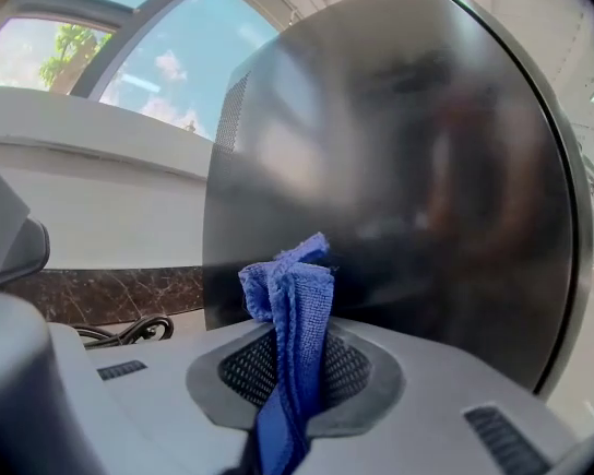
<question>depth of the surface at (222, 145)
[inches]</question>
<answer>~7.9 in</answer>
<question>Are the camera and the surface at (200, 182) separated by more than 28 in? True or false?</question>
<answer>false</answer>
<question>Okay, the surface at (286, 244) versus the surface at (247, 139): which one's closer to the camera?</question>
<answer>the surface at (286, 244)</answer>
<question>What's the distance to the surface at (303, 347) from the camera position? [inches]</question>
<answer>~2.9 in</answer>
